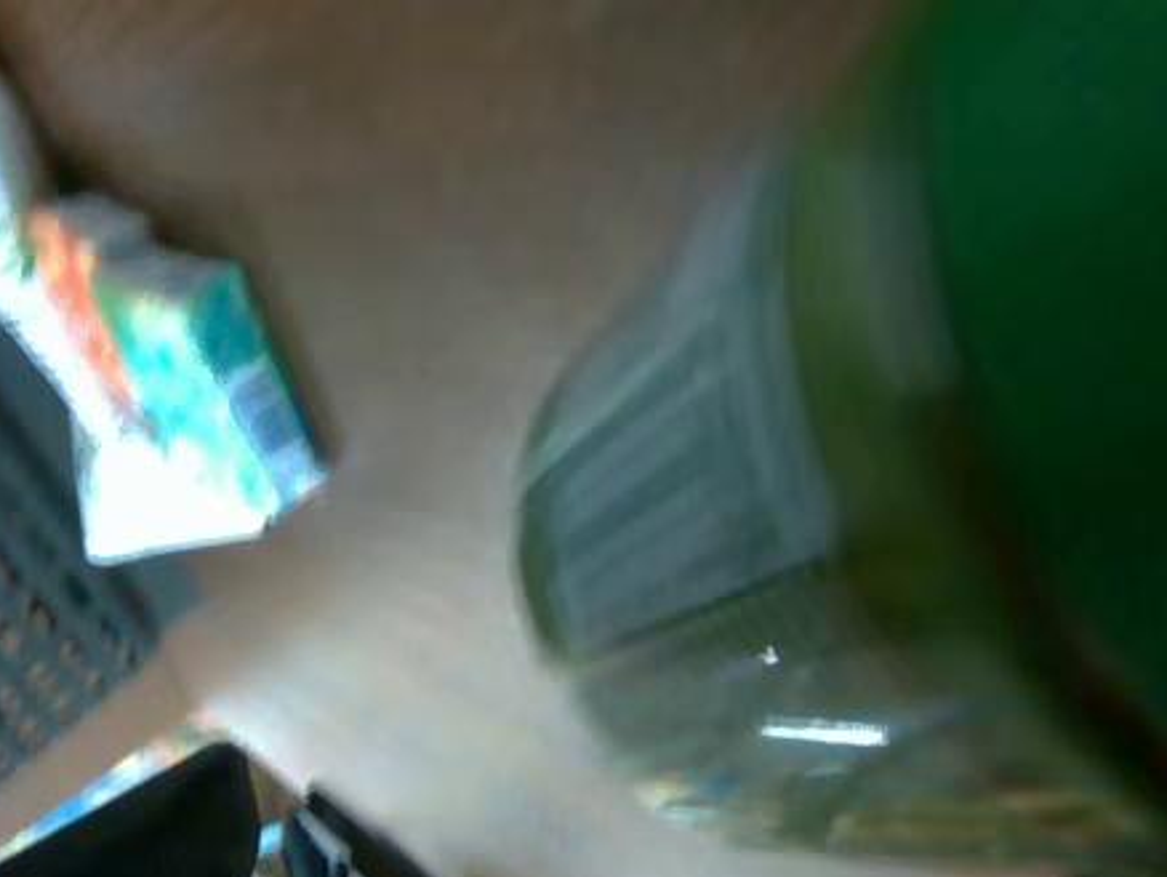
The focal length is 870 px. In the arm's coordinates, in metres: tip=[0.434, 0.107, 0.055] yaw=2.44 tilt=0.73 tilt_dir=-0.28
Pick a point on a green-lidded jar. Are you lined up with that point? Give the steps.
Green-lidded jar: at (1013, 523)
Where the gripper would land if it went straight down: (852, 565)
Offset right in the image ≈ 0.017 m
Offset up in the image ≈ 0.020 m
Image right, in the arm's axes = (cos(yaw), sin(yaw)) = (cos(2.44), sin(2.44)) = (-0.764, 0.645)
Image up, in the arm's axes = (-sin(yaw), cos(yaw)) = (-0.645, -0.764)
Move = offset right × image right + offset up × image up = 0.017 × (-0.764, 0.645) + 0.020 × (-0.645, -0.764) = (-0.026, -0.004) m
Target = tip + move = (0.434, 0.107) + (-0.026, -0.004) = (0.408, 0.103) m
Length of the move = √((-0.026)² + (-0.004)²) = 0.026 m
Lined up (within 0.02 m)? 0.026 ≥ 0.02, so no
